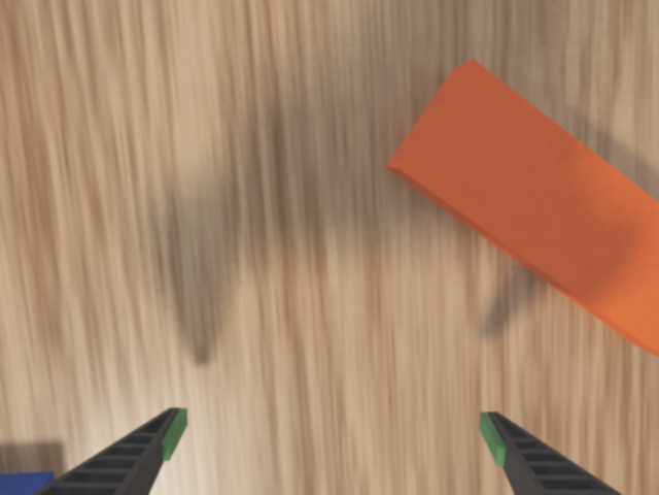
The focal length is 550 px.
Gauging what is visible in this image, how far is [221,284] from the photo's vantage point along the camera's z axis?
160 mm

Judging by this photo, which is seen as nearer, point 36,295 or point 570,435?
point 36,295

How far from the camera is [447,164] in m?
0.144

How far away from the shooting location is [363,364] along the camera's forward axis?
0.168 meters

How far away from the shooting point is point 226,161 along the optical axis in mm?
155

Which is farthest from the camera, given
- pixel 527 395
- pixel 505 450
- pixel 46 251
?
pixel 527 395

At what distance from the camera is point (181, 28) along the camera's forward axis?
14.9 cm

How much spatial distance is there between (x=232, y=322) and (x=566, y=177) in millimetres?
102

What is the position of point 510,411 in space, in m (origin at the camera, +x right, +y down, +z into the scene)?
(0.057, 0.052, 0.175)

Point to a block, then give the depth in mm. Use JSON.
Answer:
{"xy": [539, 198], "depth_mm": 148}

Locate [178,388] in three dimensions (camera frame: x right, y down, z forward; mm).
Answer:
(-45, 42, 164)

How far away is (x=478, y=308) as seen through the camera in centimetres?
16.9

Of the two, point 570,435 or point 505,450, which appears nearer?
point 505,450

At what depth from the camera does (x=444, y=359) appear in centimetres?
17.0

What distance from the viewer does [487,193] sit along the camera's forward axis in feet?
0.480

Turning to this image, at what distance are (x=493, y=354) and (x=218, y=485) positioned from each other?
9.4 centimetres
